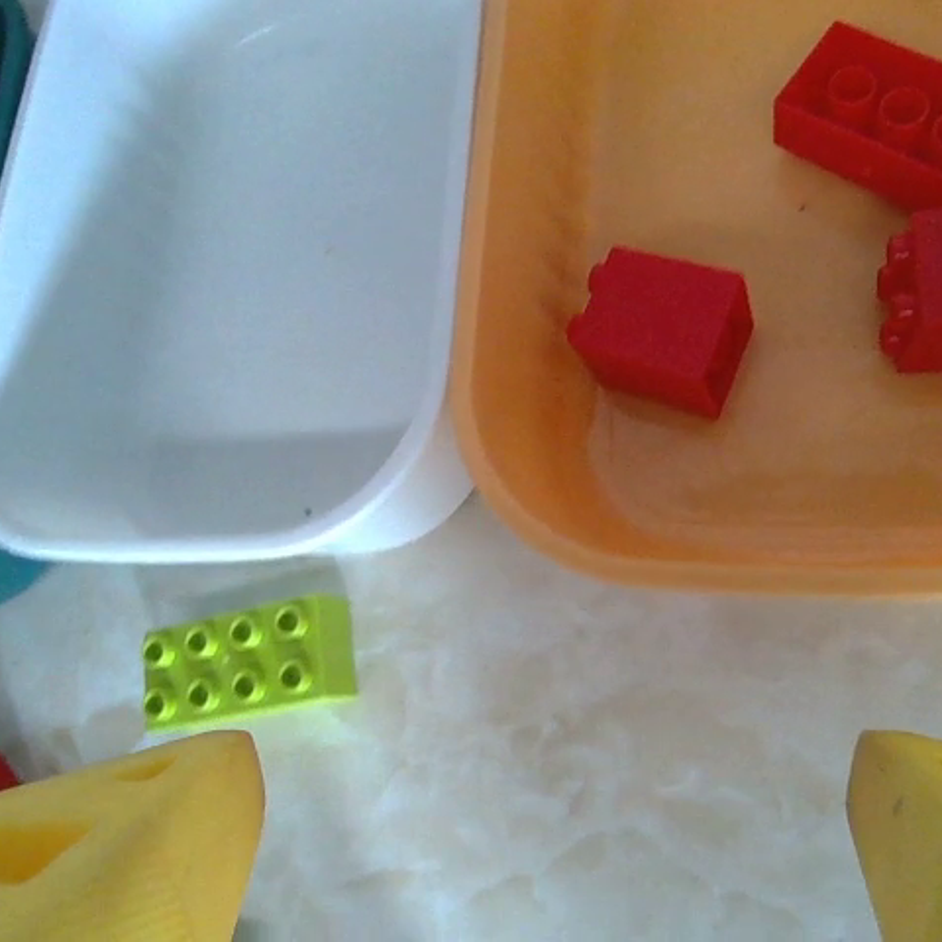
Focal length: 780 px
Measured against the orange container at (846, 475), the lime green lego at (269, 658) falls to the left in the image.
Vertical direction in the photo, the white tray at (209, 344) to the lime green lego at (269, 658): down.
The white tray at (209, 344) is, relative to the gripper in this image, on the left.
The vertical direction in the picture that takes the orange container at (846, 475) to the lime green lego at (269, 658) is down.
